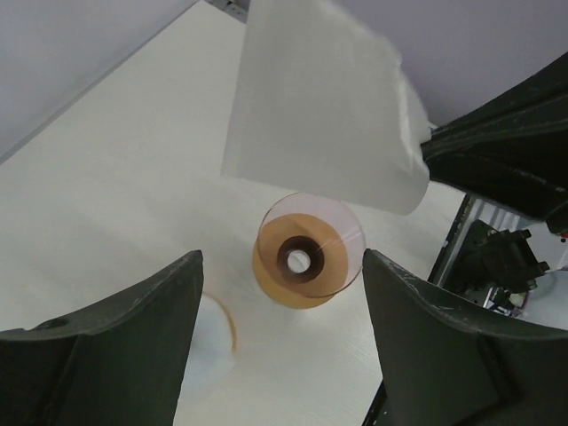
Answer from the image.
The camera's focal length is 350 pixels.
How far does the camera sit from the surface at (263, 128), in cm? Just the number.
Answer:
14.7
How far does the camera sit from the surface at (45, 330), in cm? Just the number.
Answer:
6.8
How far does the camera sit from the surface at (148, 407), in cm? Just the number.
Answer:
9.1
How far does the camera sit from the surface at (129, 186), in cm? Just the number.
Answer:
58.0
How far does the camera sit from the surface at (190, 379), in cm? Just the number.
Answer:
29.3
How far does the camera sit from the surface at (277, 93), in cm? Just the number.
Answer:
13.4
